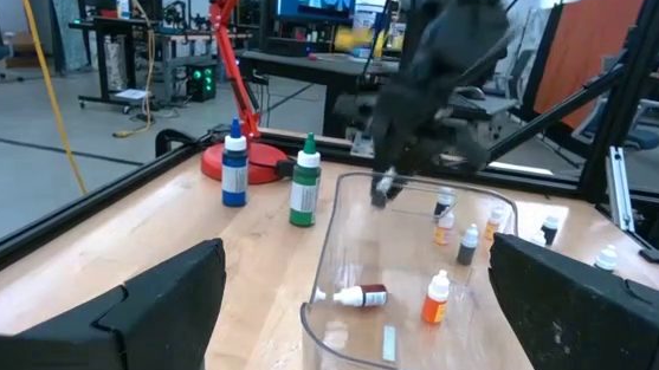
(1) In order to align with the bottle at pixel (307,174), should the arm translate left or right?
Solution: Left.
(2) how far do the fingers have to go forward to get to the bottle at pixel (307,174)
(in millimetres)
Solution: 341 millimetres.
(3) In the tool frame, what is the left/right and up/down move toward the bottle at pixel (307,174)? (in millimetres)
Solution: Left by 26 millimetres / down by 98 millimetres.
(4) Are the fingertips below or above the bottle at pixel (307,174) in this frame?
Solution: Below.
